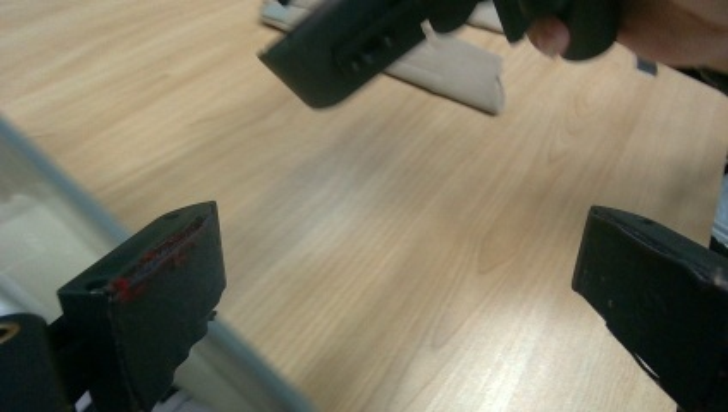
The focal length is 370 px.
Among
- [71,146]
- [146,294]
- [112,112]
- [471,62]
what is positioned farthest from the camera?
[471,62]

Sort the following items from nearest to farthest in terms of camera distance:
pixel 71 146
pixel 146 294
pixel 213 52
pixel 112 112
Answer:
pixel 146 294 → pixel 71 146 → pixel 112 112 → pixel 213 52

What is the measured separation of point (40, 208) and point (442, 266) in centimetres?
24.5

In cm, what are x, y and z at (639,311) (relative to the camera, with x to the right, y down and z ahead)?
(5.3, 2.0, 7.2)

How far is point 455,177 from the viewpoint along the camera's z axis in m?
0.279

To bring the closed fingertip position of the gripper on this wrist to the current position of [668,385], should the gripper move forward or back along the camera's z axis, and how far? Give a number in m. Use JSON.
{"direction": "back", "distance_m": 0.047}

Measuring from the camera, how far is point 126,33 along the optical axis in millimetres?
321

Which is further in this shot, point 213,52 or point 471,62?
point 471,62

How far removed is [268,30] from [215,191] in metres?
0.191

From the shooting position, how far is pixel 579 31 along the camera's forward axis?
0.522 feet

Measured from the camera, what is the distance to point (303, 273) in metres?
0.220

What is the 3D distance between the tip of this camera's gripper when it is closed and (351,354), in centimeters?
11.2

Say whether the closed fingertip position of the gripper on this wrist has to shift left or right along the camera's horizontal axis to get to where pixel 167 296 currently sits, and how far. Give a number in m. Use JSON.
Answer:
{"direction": "left", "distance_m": 0.044}

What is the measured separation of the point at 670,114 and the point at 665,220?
14.4cm

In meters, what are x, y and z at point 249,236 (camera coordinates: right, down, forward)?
(-0.070, 0.018, 0.229)

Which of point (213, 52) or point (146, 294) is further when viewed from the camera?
point (213, 52)

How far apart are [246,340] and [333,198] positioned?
10.5 centimetres

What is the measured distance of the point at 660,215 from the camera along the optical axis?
11.23 inches

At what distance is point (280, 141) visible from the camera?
0.903 ft

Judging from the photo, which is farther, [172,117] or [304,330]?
[172,117]

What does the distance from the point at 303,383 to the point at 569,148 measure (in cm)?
27.7

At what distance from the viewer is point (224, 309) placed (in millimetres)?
202

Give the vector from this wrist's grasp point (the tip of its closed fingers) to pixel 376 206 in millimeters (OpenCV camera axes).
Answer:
(-1, -7, 141)

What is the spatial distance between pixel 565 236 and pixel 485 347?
108 mm

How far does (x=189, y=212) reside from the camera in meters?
0.079

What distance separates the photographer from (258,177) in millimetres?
255

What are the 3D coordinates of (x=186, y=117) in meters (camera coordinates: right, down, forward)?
(-0.132, -0.066, 0.276)
